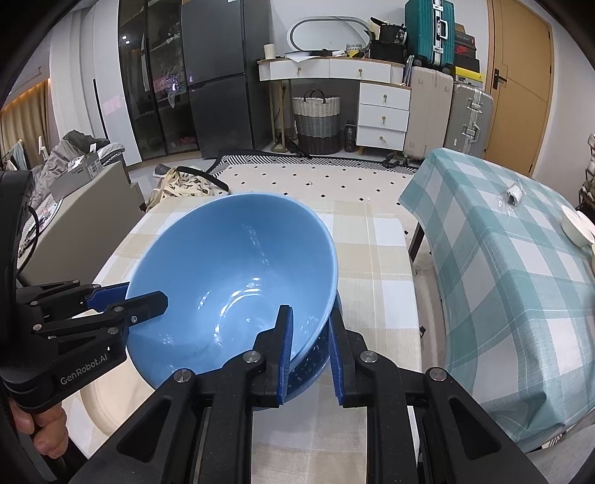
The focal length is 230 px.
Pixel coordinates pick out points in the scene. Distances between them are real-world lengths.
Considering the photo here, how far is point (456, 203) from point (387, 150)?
1298 millimetres

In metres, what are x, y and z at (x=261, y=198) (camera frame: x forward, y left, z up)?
(0.184, 0.039, 0.049)

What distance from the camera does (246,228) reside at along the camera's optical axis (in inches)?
7.88

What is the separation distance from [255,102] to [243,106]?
113 millimetres

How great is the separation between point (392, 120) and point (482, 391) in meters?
1.525

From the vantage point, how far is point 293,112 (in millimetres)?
1416

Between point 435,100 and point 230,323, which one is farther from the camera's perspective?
point 435,100

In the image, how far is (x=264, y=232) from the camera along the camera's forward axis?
0.198m

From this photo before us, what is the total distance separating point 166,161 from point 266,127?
0.973m

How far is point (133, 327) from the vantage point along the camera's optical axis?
12.5 cm

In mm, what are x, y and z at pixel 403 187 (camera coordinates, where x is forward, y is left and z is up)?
(1181, -547, 399)

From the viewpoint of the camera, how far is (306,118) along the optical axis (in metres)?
1.325

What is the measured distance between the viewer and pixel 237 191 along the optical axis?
1165 mm

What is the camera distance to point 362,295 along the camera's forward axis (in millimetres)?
291

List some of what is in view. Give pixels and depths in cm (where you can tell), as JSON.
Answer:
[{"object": "teal checked cloth", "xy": [502, 261], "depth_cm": 21.8}, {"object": "grey cabinet", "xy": [81, 227]}]

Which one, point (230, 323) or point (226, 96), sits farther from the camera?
point (226, 96)

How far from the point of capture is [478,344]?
24.0 cm

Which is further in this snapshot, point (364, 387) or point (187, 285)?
point (187, 285)
